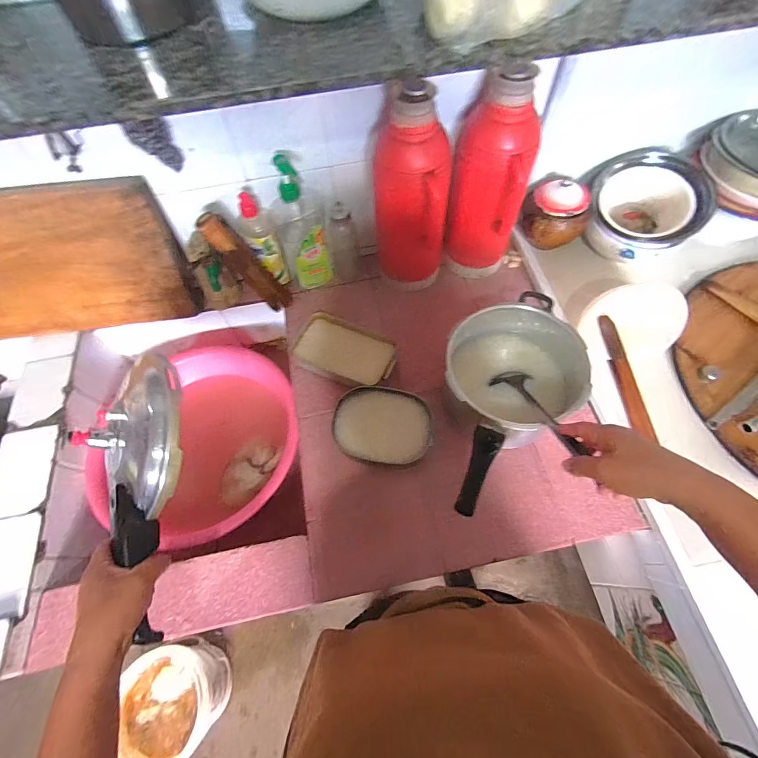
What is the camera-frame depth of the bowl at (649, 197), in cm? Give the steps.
Edge pixels: (591, 204), (715, 204)
Real size parallel to the image plane ~ 24.6 cm
Size in the image = 715 - 591 = 124 px
Focal length ~ 370 px
Depth = focal length * real size / size in the image = 370 * 24.6 / 124 = 73.4 cm
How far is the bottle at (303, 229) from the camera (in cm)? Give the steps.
Edge pixels: (280, 150), (316, 288)
Real size parallel to the image plane ~ 27.7 cm
Size in the image = sqrt((316 - 280)**2 + (288 - 150)**2) = 143 px
Depth = focal length * real size / size in the image = 370 * 27.7 / 143 = 71.7 cm
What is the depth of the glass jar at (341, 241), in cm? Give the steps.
Edge pixels: (336, 201), (348, 281)
Real size parallel to the image plane ~ 16.9 cm
Size in the image = sqrt((348 - 336)**2 + (281 - 201)**2) = 81 px
Depth = focal length * real size / size in the image = 370 * 16.9 / 81 = 77.2 cm
